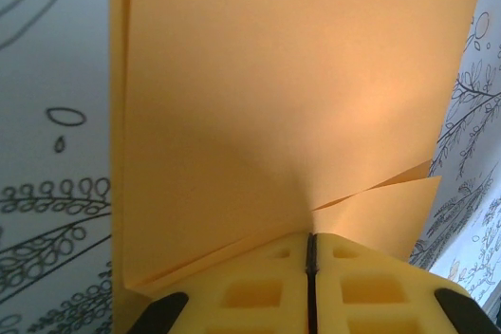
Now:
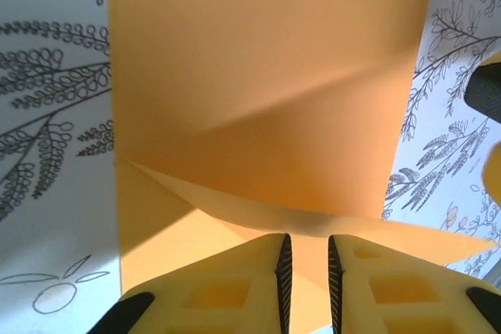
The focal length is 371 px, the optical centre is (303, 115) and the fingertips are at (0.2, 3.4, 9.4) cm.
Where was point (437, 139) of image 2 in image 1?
[447, 202]
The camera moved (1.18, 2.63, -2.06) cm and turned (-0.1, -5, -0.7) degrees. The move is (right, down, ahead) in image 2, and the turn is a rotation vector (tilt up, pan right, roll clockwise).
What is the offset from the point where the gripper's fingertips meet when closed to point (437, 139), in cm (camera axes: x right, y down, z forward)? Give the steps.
Match in image 1: (447, 202)
Lens distortion: small
With the camera's turn undone = (447, 202) rotated by (0.1, 5, 0.7) degrees = (484, 207)
Disparity in y = 207 - 139 = 68 px
Pixels from centre = 207 - 115 = 92 px
Depth = (focal length × move down - pixels from centre × move ahead) / disparity = (371 × 2.63 - 92 × (-2.06)) / 68 = (975.73 - (-189.52)) / 68 = 1165.25 / 68 = 17.1 cm
Right of the camera = (x - centre x) × depth / focal length = (437 - 303) × 17.1 / 371 = 6.2 cm
Down from the camera = (y - centre y) × depth / focal length = (139 - 115) × 17.1 / 371 = 1.1 cm
Offset = (right, down, depth) - fingertips = (6.2, 1.1, 17.1) - (0.2, 3.4, 9.4) = (6.0, -2.3, 7.7) cm
Would the fingertips close on that exact spot? no
